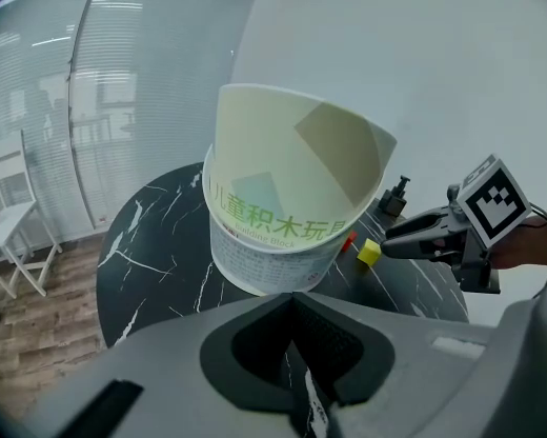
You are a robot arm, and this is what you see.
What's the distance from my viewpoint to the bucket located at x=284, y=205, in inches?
It's roughly 4.1 in from the lens.
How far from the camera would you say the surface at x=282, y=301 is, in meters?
Roughly 0.097 m from the viewpoint.
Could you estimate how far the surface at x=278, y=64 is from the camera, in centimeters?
Looks like 84.9 cm.
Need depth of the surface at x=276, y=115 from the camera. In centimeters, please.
It's 7.6 cm away.
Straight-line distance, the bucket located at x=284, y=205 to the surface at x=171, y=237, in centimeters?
About 19.4 cm, straight-line.
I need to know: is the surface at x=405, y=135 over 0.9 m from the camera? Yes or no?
no
